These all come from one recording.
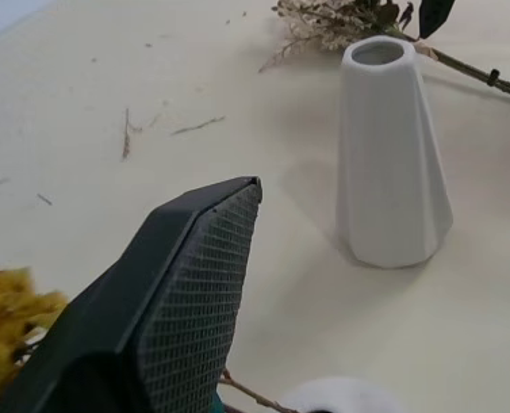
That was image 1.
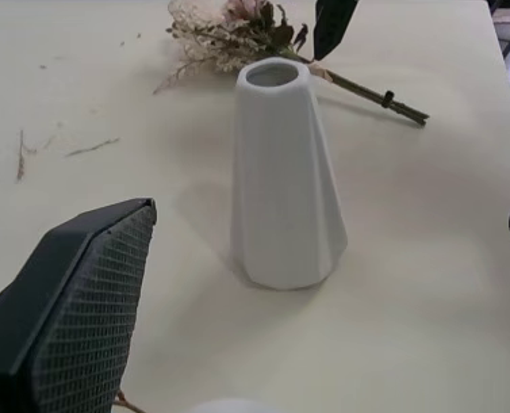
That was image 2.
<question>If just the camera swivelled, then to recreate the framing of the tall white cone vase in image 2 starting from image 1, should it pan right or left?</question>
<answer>right</answer>
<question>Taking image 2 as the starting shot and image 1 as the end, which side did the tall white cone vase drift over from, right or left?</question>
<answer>left</answer>
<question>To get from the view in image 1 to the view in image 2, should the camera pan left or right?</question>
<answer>right</answer>
